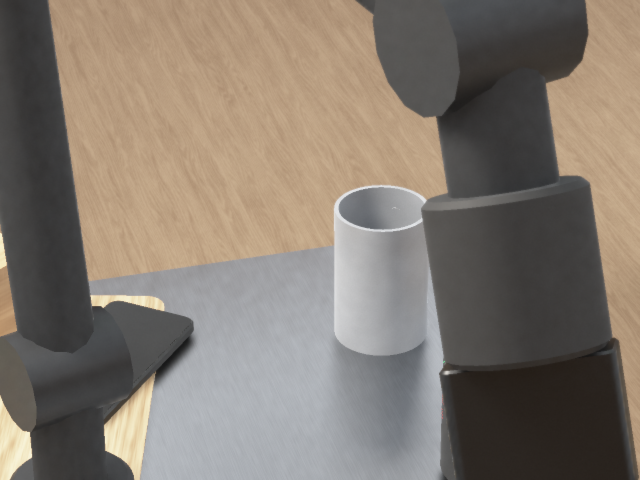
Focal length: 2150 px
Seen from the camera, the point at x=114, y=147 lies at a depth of 361 centimeters.
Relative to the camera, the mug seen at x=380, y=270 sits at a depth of 156 centimeters.
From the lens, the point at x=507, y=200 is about 89 centimeters away.
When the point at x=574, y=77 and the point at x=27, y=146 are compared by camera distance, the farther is the point at x=574, y=77.
